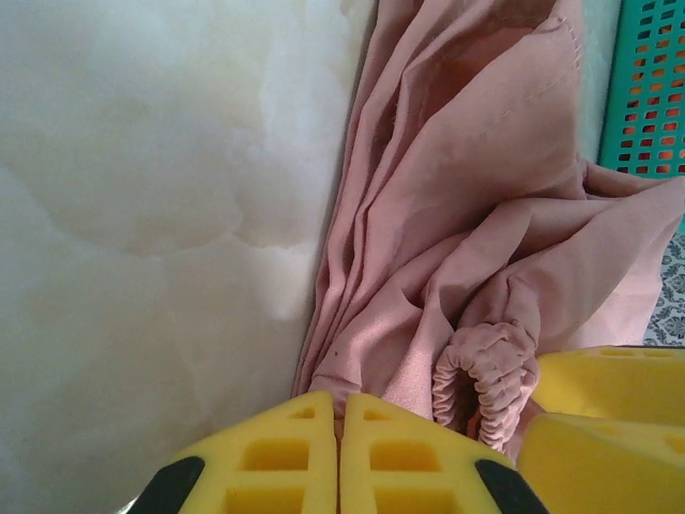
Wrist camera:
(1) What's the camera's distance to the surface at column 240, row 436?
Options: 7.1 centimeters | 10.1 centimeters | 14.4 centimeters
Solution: 7.1 centimeters
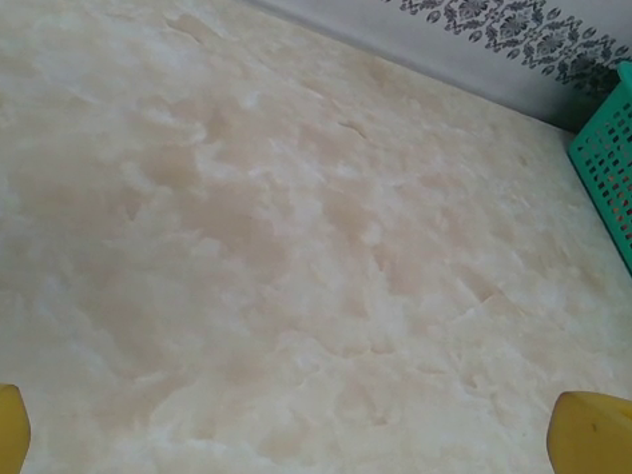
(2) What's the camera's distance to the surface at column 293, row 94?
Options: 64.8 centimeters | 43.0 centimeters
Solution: 43.0 centimeters
